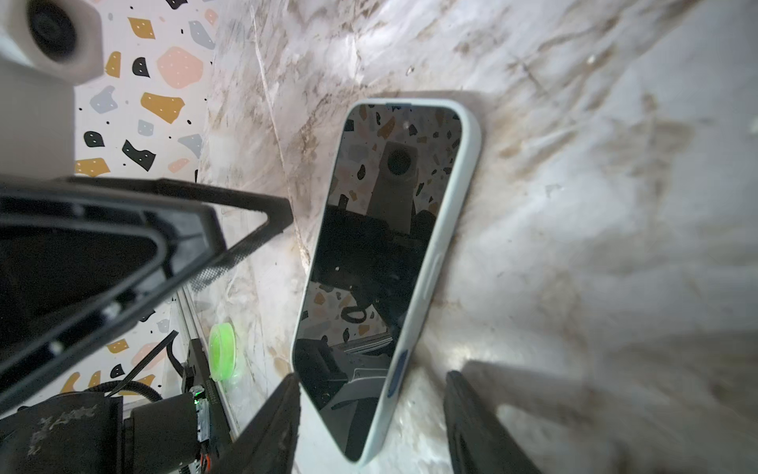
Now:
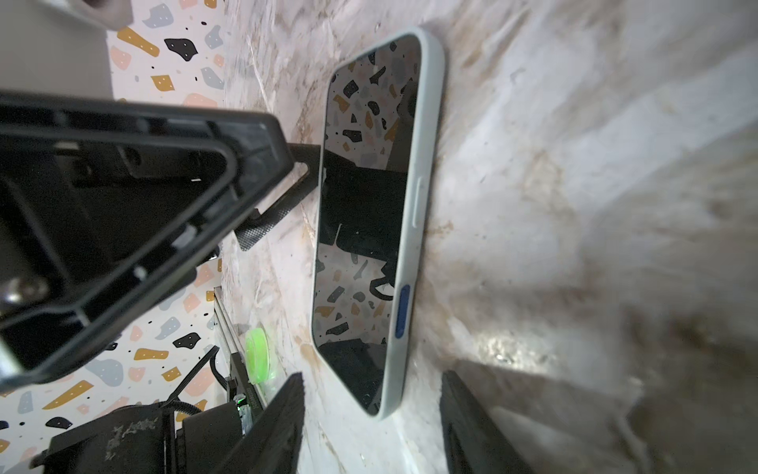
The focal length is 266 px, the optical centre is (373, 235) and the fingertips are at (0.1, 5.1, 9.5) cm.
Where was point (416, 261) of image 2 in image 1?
[418, 327]
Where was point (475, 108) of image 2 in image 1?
[503, 202]
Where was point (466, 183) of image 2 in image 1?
[483, 271]
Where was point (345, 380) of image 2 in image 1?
[324, 418]
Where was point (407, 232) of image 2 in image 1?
[416, 303]
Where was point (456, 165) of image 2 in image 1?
[475, 249]
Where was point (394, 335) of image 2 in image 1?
[385, 395]
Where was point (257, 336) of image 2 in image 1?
[224, 332]
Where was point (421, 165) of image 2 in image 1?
[441, 243]
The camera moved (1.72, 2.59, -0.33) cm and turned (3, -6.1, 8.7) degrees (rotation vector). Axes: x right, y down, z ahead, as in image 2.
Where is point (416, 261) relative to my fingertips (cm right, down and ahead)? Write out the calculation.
Match in image 1: (418, 327)
Lens distortion: small
Corrected for the turn = (418, 327) rotated by (-3, 6.1, -8.7) degrees = (464, 335)
Shift in y = 335 - 261 = 74 px
Pixels from centre = 335 - 235 = 100 px
Depth = (focal length * move down - pixels from centre * move ahead) / shift = (266 * 2.59 - 100 * (-0.33)) / 74 = (688.94 - (-33)) / 74 = 721.94 / 74 = 9.8 cm
Right of the camera = (x - centre x) * depth / focal length = (416 - 373) * 9.8 / 266 = 1.6 cm
Down from the camera = (y - centre y) * depth / focal length = (261 - 235) * 9.8 / 266 = 1.0 cm
Offset = (right, down, depth) - fingertips = (1.6, 1.0, 9.8) - (0.1, 5.1, 9.5) = (1.5, -4.1, 0.3) cm
Between the fingers? no
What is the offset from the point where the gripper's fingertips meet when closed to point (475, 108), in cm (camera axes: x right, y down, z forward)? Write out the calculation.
Match in image 1: (503, 202)
Lens distortion: small
Corrected for the turn = (503, 202) rotated by (-3, 6.1, -8.7) degrees = (533, 192)
Shift in y = 192 - 108 = 84 px
Pixels from centre = 192 - 235 = -43 px
Depth = (focal length * move down - pixels from centre * move ahead) / shift = (266 * 2.59 - (-43) * (-0.33)) / 84 = (688.94 - 14.19) / 84 = 674.75 / 84 = 8.0 cm
Right of the camera: about 3.1 cm
Down from the camera: about -3.6 cm
Offset = (right, down, depth) - fingertips = (3.1, -3.6, 8.0) - (0.1, 5.1, 9.5) = (3.0, -8.7, -1.5) cm
Between the fingers? no
